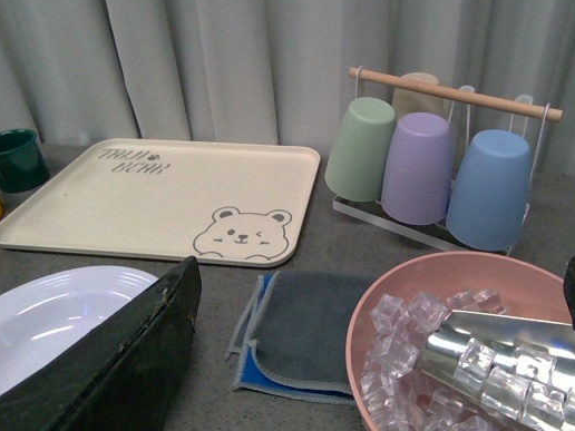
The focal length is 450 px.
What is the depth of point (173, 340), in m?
0.085
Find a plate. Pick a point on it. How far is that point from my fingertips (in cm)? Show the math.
Where the fingertips would meet: at (371, 268), depth ≈ 10.0 cm
Plate: at (218, 203), depth ≈ 60.4 cm
Forward = object depth − fingertip depth = 60.4 − 10.0 = 50.4 cm
Right of the fingertips ≈ -16.8 cm
Down from the fingertips ≈ 2.4 cm
Distance = √(forward² + right² + down²) = √(50.4² + (-16.8)² + 2.4²) = 53.2 cm
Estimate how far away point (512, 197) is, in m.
0.420
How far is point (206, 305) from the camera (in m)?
0.455
